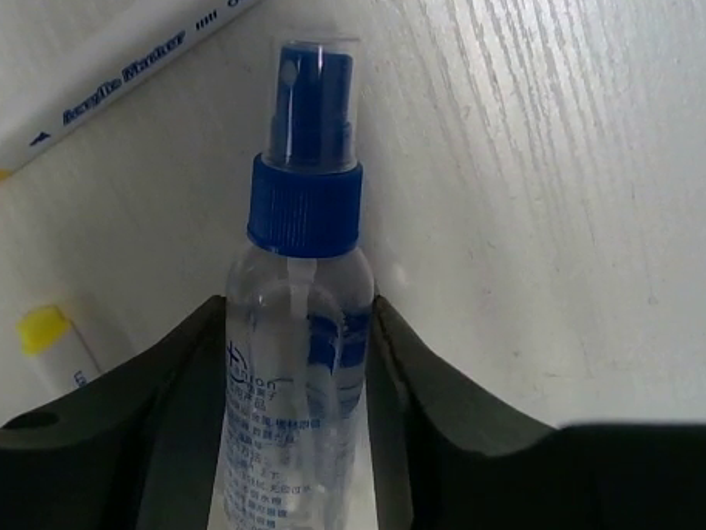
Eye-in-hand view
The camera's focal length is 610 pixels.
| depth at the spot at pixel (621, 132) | 132 millimeters |
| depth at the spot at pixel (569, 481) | 37 millimeters |
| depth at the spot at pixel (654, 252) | 144 millimeters |
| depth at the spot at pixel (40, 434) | 63 millimeters |
